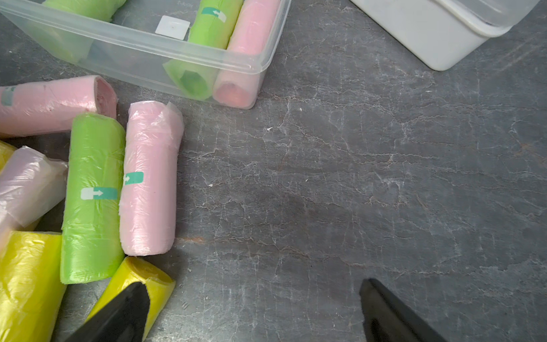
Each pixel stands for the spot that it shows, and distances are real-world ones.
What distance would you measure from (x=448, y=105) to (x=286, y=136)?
8.73 inches

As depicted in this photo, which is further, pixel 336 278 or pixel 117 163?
pixel 336 278

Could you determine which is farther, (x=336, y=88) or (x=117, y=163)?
(x=336, y=88)

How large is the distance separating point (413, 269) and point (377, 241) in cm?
4.5

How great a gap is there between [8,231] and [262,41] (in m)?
0.294

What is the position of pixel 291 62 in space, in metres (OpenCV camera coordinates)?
(0.023, -0.138, 0.309)

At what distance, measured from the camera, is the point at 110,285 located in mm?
173

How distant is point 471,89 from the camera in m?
0.333

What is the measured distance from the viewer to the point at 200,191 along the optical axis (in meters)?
0.246

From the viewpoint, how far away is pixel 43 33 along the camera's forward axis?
211 millimetres

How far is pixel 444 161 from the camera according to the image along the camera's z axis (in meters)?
0.296

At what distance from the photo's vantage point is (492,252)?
273 millimetres

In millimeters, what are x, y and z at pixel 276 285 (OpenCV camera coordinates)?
(2, 110, 231)

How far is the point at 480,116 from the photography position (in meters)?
0.322

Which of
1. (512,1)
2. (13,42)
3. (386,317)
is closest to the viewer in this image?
(386,317)

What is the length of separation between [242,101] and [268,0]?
4.77 inches

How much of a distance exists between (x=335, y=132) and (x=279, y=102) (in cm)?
7.9

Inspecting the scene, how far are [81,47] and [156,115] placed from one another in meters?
0.110

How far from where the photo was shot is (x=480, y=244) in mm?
273

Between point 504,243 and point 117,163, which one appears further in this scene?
point 504,243

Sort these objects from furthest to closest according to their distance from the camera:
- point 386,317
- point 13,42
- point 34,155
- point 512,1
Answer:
1. point 13,42
2. point 512,1
3. point 34,155
4. point 386,317

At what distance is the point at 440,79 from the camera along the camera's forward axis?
0.330 metres

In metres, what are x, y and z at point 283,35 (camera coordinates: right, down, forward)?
(0.012, -0.178, 0.319)
